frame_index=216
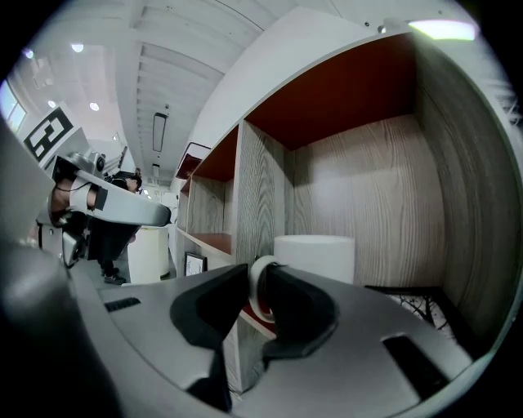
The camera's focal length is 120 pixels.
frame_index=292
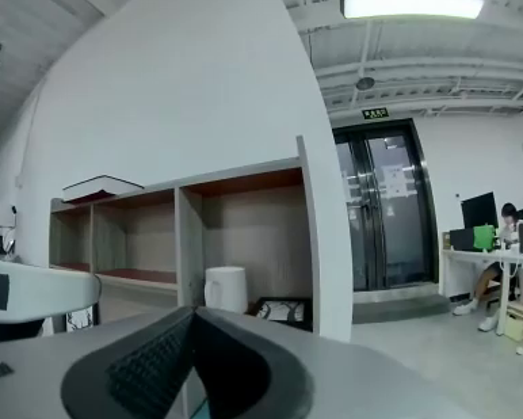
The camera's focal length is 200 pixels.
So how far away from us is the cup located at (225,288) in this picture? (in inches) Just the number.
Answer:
14.1
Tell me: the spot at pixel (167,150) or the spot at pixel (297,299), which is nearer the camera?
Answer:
spot at pixel (297,299)
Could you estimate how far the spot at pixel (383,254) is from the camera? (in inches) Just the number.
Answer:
109.1
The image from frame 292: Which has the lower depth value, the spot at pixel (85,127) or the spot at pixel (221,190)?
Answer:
spot at pixel (221,190)
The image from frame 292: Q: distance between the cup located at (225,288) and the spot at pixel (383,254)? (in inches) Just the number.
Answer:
119.2
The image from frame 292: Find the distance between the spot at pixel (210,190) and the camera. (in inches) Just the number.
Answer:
17.6
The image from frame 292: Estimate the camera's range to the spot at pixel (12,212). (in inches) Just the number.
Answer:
29.1
